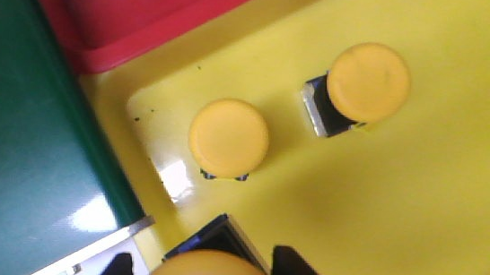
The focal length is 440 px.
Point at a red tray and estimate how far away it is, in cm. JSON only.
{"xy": [109, 13], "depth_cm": 28.3}
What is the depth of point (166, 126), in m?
0.279
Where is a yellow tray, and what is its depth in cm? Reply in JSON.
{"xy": [383, 203], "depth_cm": 27.3}
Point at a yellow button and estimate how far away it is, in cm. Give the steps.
Location: (369, 75)
Edge pixels: (339, 111), (397, 53)
Apparent span = sqrt((397 - 339)^2 + (111 - 53)^2) = 82 px
Actual span: about 3.8 cm
Depth = focal length * actual span / apparent span = 440 * 3.8 / 82 = 20.4 cm
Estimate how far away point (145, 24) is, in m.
0.283
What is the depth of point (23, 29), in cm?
22.0
